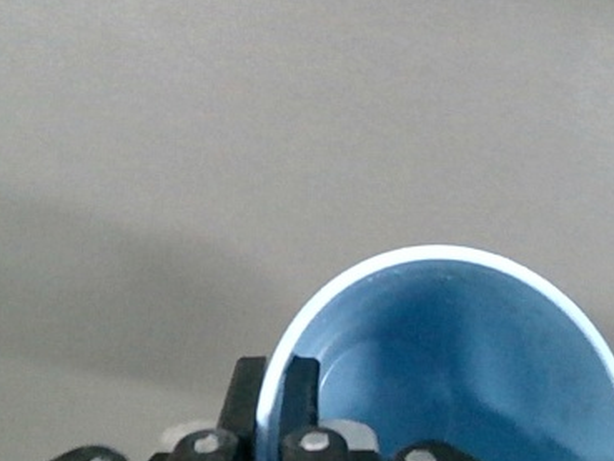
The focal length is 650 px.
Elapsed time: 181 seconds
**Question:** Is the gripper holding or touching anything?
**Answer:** Its black fingers appear to be gripping the rim of a blue cup.

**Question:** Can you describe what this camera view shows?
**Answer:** A round, open container with a blue inside and a pale rim sits at the lower right, with black gripper fingers on either side of its rim. Behind it is a plain greyish surface with a soft shadow on the left.

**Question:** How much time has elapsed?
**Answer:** 181 seconds

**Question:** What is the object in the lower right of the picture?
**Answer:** A blue cup

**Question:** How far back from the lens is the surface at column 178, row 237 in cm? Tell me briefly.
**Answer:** About 34.8 centimetres from the camera.

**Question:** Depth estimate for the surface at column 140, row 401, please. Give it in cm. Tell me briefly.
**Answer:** Looks like 36.3 centimetres.

